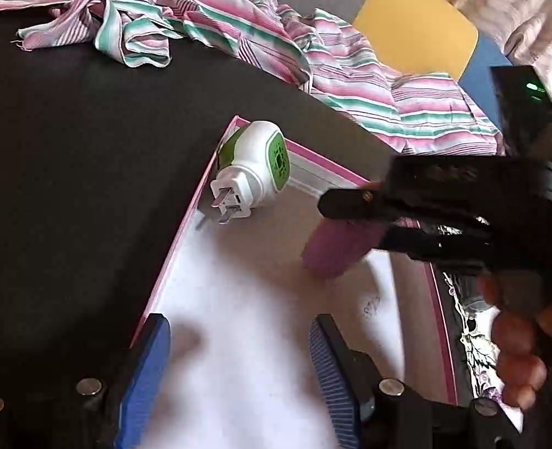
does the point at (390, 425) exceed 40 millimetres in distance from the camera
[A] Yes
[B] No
A
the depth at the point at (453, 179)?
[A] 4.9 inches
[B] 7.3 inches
A
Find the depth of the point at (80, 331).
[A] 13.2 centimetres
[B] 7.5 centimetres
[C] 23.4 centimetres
A
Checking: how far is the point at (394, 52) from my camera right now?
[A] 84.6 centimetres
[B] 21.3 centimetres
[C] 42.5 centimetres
A
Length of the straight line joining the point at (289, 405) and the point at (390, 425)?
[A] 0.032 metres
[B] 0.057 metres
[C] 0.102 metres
C
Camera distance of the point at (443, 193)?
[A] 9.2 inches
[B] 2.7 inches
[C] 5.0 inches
C
